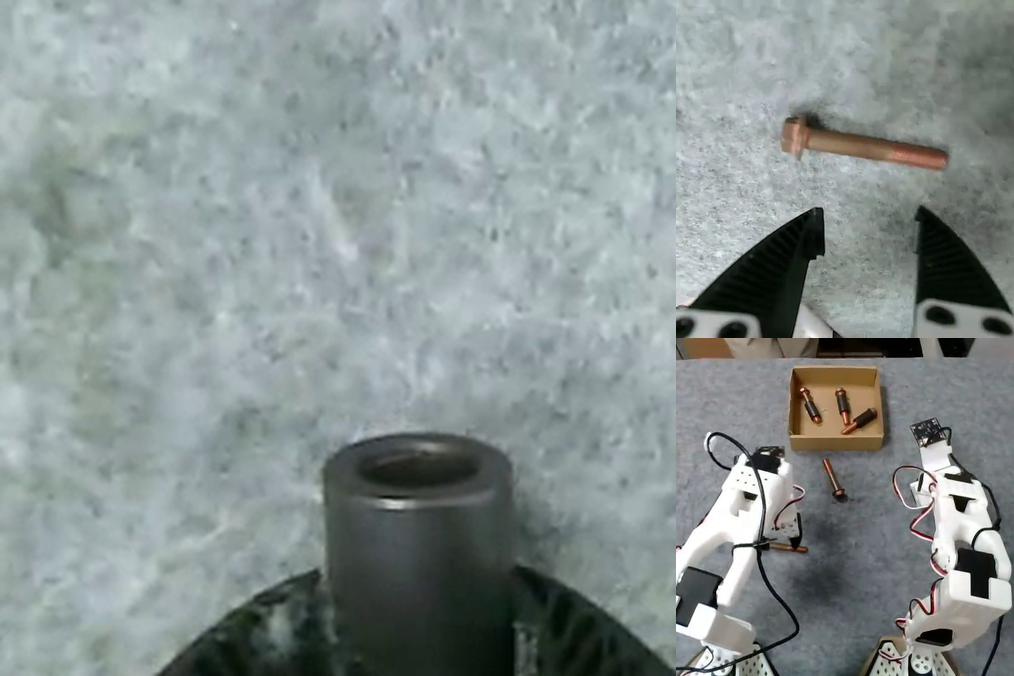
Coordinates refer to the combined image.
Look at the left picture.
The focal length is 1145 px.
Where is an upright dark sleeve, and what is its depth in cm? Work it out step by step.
Pixel: (418, 621)
Endpoints: (339, 627), (514, 622)
Size in the image = √((514 - 339)² + (627 - 622)²) = 175 px
Actual size ≈ 1.7 cm
Distance from the camera = focal length · actual size / size in the image = 1145 · 1.7 / 175 = 11.1 cm
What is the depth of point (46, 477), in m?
0.116
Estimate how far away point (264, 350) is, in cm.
12.0
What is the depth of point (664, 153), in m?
0.126
